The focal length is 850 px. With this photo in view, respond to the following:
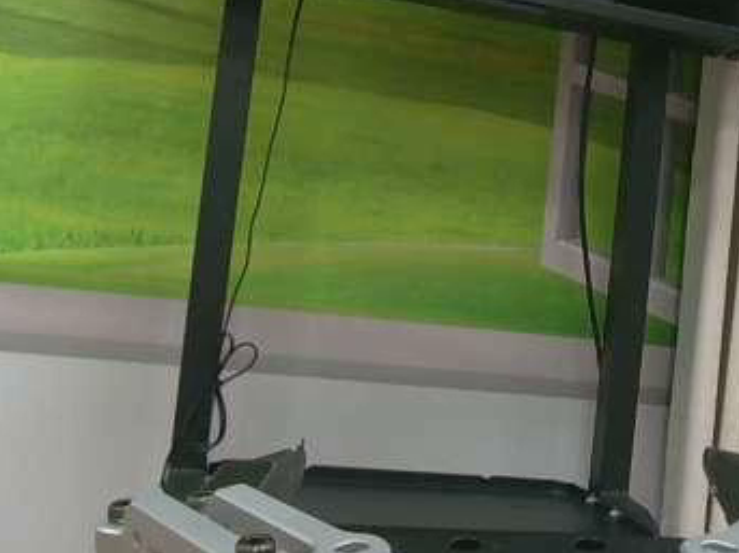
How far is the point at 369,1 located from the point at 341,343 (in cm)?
46.4

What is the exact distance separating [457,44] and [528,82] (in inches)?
4.44

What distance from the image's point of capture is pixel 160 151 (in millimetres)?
1126

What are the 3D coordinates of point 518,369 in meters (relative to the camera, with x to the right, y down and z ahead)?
(0.209, 0.130, 1.170)

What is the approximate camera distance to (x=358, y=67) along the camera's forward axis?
114.5 cm

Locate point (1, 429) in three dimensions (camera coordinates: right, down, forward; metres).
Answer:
(-0.458, 0.192, 1.114)

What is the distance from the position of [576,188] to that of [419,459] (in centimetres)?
43.9

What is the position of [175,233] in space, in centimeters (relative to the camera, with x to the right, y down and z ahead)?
(-24.8, -5.6, 112.9)

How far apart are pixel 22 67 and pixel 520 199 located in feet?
2.18

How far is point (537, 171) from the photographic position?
1169mm

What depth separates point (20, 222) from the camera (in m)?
1.11

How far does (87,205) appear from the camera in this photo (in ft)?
3.67

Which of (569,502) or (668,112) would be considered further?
(668,112)

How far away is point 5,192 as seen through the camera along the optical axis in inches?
43.72

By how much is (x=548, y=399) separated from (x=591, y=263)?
0.20 metres

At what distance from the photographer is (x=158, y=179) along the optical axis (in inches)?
44.34

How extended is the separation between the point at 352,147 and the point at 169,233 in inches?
10.37

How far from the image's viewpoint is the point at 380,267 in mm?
1151

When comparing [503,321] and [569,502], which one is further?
[503,321]

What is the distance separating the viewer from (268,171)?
113.8 centimetres

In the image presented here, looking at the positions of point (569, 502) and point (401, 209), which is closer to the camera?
point (569, 502)
